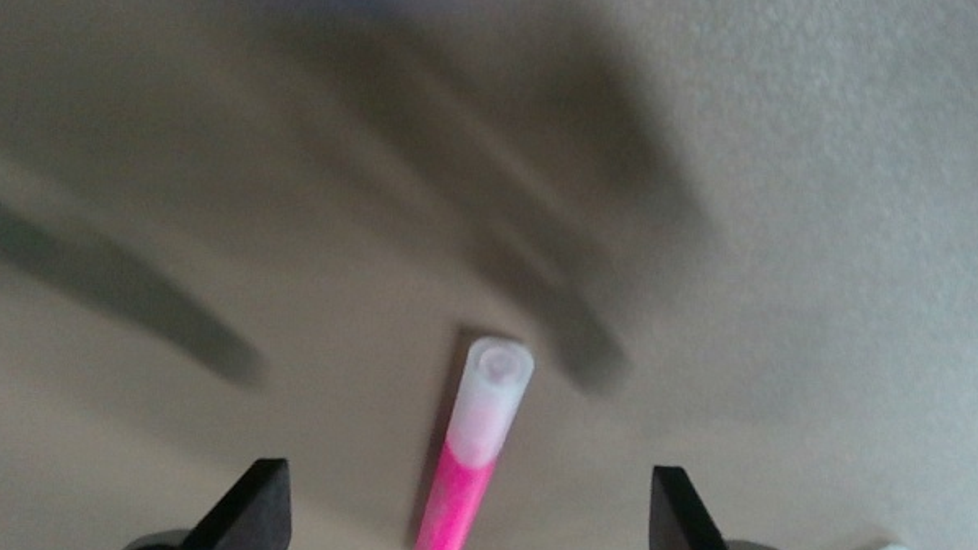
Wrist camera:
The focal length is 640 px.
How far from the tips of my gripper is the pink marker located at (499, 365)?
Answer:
Approx. 4.4 cm.
